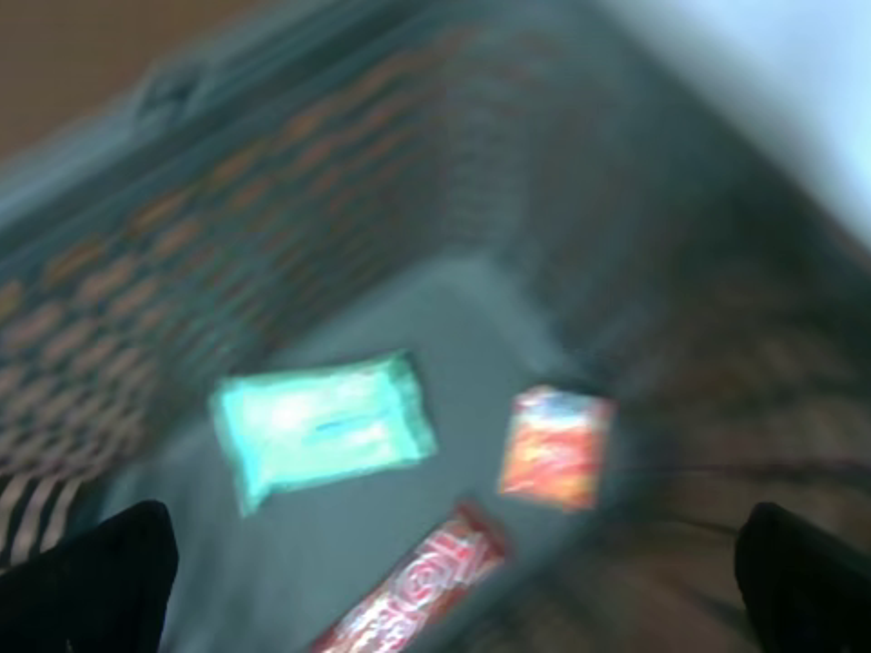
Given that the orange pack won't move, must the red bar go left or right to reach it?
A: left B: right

B

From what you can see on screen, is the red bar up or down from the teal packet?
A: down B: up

A

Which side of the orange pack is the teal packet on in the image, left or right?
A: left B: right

A

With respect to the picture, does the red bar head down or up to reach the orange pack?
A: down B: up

B

